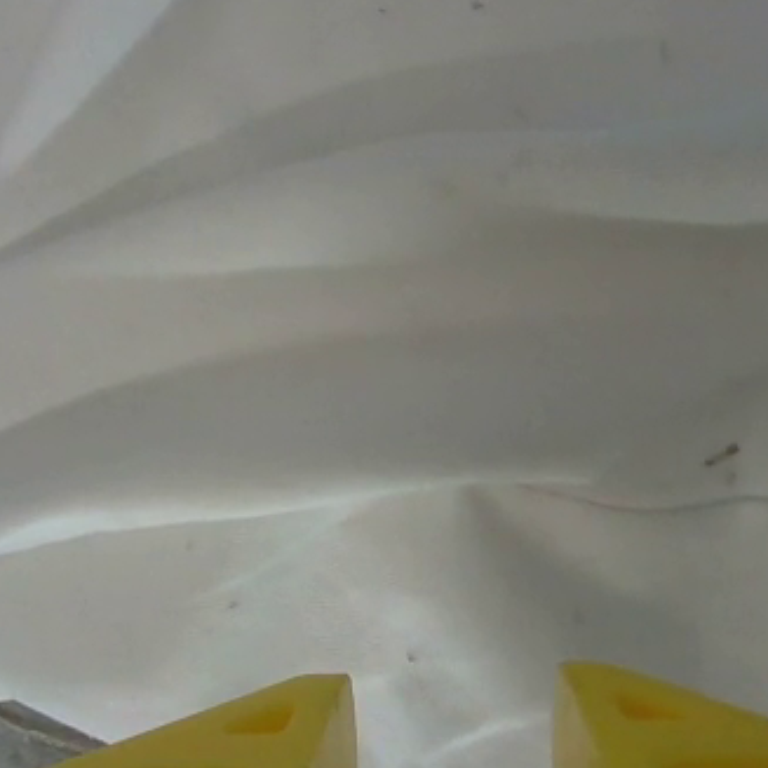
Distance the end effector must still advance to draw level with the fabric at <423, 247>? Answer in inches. 2.8
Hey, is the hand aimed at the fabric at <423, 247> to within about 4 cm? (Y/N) Y
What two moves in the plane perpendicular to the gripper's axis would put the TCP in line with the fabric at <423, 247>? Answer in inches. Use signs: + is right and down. (-0.2, -1.0)
